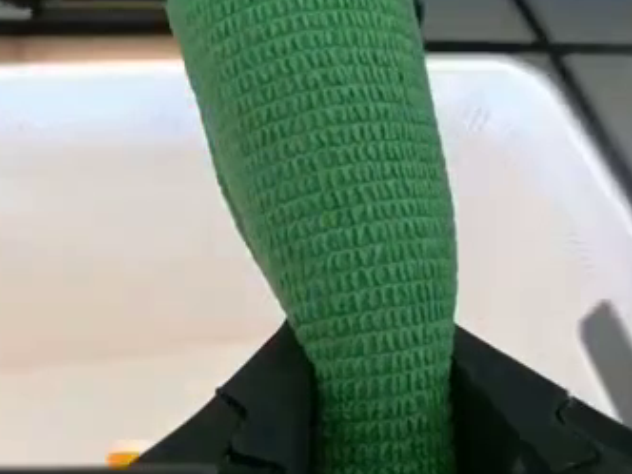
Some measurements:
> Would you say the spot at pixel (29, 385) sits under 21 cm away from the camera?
nope
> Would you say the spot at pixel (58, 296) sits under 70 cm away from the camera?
yep
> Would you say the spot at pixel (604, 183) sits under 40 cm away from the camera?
yep
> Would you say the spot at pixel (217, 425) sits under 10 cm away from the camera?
yep
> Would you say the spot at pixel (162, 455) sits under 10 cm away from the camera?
yep
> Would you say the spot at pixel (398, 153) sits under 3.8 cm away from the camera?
nope
